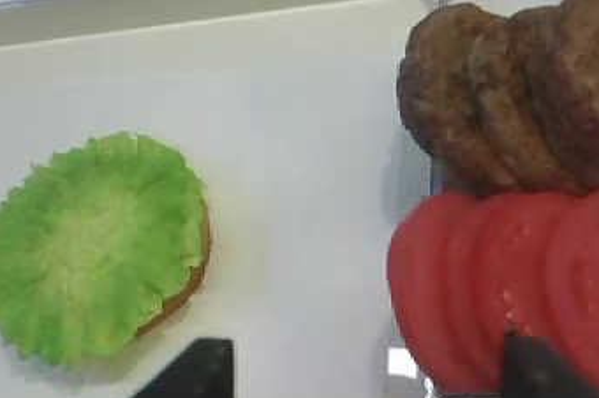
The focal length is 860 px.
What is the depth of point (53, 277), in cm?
40.8
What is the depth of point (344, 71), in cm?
43.8
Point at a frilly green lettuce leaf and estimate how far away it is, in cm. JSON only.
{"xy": [99, 238], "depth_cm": 41.1}
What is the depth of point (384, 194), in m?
0.402
